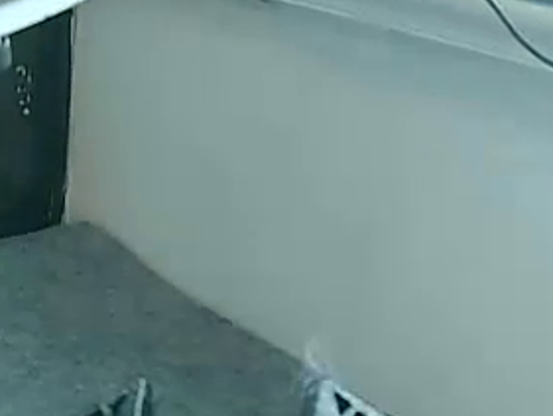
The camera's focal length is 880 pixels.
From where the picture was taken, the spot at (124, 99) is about 67.5 cm away.
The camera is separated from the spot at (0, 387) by 54.2 cm.
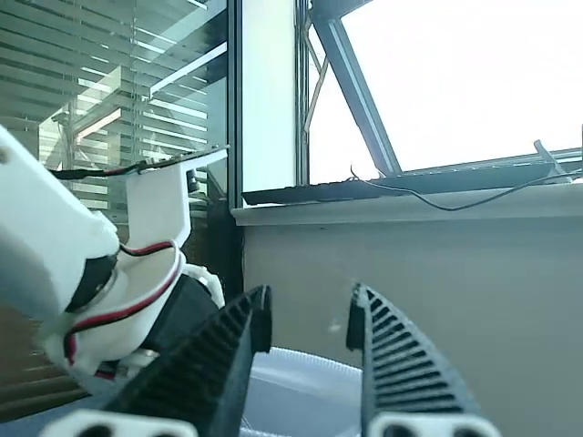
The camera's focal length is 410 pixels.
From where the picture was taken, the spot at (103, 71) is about 62.1 cm away.
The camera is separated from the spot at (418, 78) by 88.5 cm.
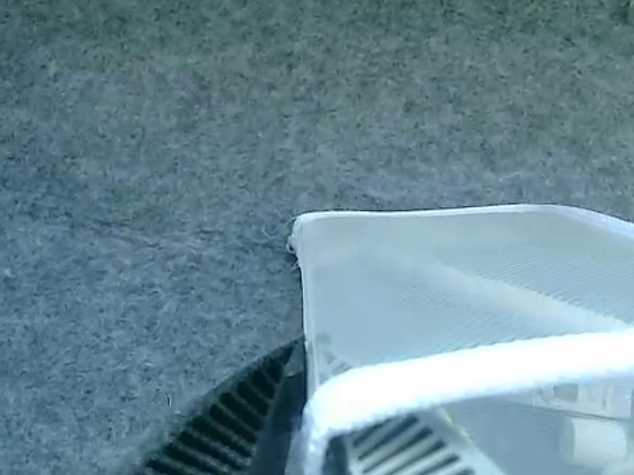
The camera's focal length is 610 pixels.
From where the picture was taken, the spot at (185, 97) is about 32.2 cm away.
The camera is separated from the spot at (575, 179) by 31.0 cm.
